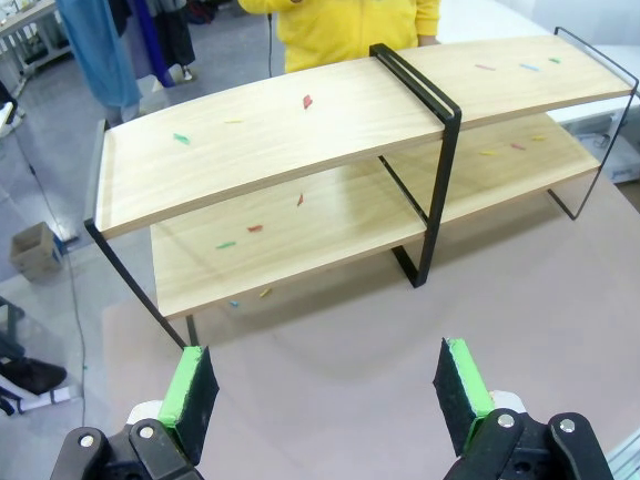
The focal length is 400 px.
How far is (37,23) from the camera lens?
10.870 ft

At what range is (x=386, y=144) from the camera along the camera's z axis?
42.3 centimetres

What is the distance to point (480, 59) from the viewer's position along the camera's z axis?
1.744ft

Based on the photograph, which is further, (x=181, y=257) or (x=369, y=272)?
(x=369, y=272)

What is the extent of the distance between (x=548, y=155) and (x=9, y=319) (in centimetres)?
227.6

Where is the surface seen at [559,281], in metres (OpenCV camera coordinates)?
(0.460, 0.077, 0.678)

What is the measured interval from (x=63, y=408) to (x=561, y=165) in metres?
1.918

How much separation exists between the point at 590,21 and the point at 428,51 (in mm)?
1774

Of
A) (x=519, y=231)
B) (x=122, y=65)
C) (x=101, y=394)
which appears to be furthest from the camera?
(x=122, y=65)

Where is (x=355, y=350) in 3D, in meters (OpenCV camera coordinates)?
(0.058, 0.180, 0.637)

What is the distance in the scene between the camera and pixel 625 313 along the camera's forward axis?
2.027 ft

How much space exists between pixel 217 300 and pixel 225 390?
7.01 inches

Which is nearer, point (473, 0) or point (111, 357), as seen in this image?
point (111, 357)

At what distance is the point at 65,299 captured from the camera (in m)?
1.723

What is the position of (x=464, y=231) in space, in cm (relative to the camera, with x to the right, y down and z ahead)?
(28.6, -1.8, 76.5)

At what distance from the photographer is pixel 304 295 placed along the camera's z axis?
70.7cm

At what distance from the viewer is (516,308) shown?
0.655 m

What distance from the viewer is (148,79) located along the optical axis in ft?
9.912

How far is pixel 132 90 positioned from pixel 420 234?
2.644 m

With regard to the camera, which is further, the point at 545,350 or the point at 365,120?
the point at 545,350

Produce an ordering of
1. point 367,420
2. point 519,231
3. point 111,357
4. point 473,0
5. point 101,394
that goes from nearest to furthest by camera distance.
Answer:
point 367,420 < point 111,357 < point 519,231 < point 101,394 < point 473,0

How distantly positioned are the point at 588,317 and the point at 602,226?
0.812 ft

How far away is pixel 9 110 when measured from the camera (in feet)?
4.500
